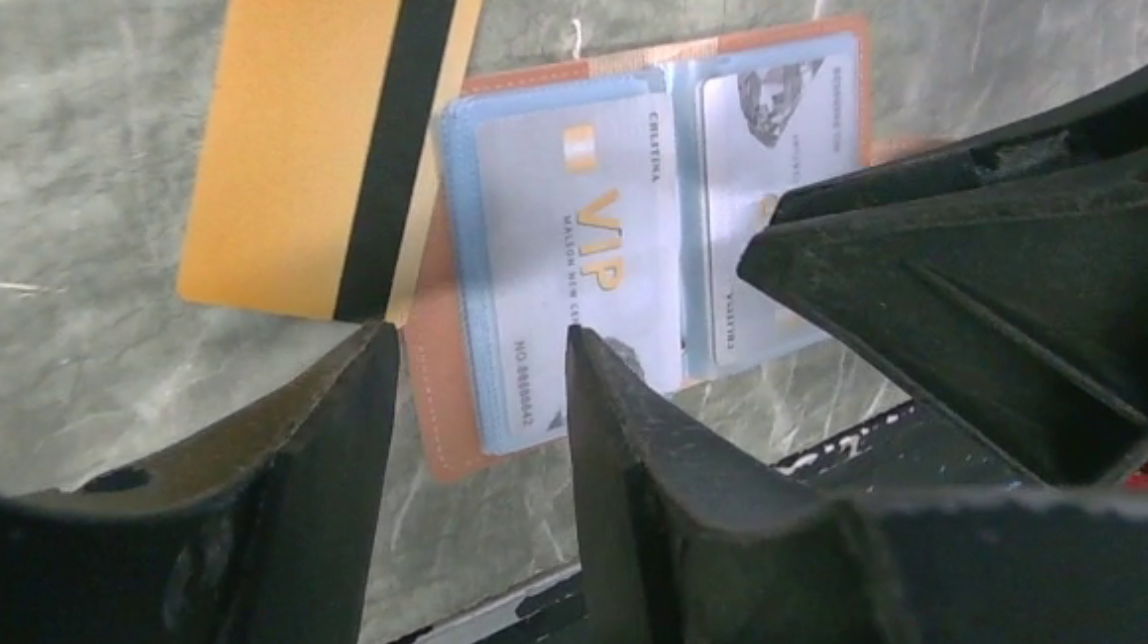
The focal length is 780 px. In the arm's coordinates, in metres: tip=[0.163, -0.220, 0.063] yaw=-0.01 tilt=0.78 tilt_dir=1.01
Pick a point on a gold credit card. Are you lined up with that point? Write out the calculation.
Gold credit card: pixel (347, 38)
Where the gripper would land, going straight down: (425, 285)
Error right in the picture ≈ -0.018 m
Error up in the picture ≈ 0.060 m
Picture right, in the arm's axes = (cos(yaw), sin(yaw)) = (cos(-0.01), sin(-0.01)) = (1.000, -0.010)
Picture up, in the arm's axes = (-sin(yaw), cos(yaw)) = (0.010, 1.000)
Move = error right × picture right + error up × picture up = -0.018 × (1.000, -0.010) + 0.060 × (0.010, 1.000) = (-0.017, 0.060) m
New position = tip + move = (0.163, -0.220) + (-0.017, 0.060) = (0.146, -0.160) m
Length of the move = √((-0.017)² + 0.060²) = 0.062 m
Lined up (within 0.02 m)? 0.062 ≥ 0.02, so no
